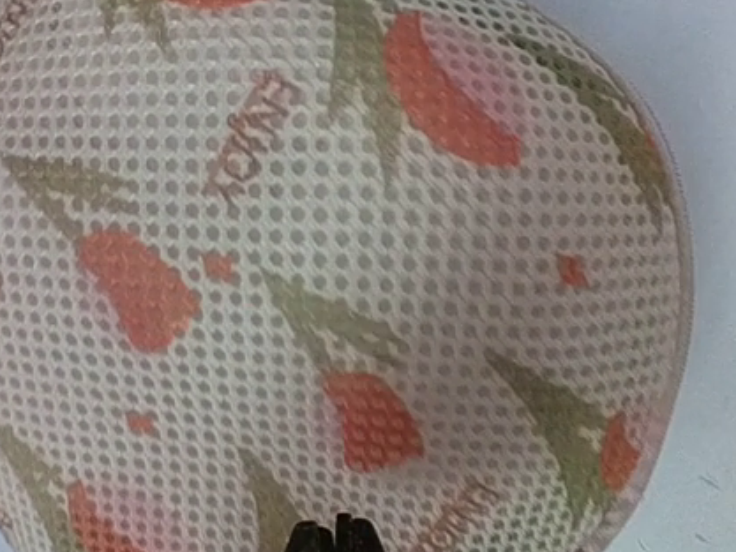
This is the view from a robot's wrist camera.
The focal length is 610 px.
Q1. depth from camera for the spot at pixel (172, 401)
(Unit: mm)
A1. 108 mm

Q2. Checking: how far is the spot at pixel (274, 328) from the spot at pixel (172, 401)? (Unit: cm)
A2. 2.5 cm

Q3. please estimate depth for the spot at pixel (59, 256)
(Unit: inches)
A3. 4.2 in

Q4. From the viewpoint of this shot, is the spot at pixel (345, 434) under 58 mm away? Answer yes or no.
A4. No

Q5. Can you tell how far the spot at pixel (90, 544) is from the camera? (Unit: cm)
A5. 11.1 cm

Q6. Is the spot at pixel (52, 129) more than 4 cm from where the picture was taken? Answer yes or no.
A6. Yes

